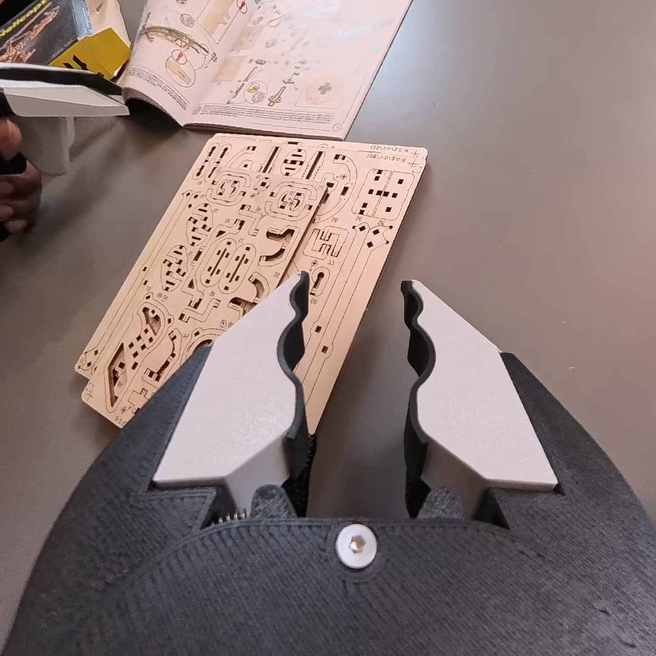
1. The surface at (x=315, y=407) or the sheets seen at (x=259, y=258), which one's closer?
The surface at (x=315, y=407) is closer to the camera.
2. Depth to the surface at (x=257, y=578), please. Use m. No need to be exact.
0.05 m.
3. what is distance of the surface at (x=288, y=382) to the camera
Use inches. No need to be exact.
The surface at (x=288, y=382) sits about 3 in away.
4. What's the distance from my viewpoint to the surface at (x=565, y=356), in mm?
131 mm from the camera.
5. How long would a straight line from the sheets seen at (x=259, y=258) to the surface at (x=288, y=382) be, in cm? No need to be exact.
My estimate is 12 cm.
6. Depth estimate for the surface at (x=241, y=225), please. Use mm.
Roughly 207 mm from the viewpoint.
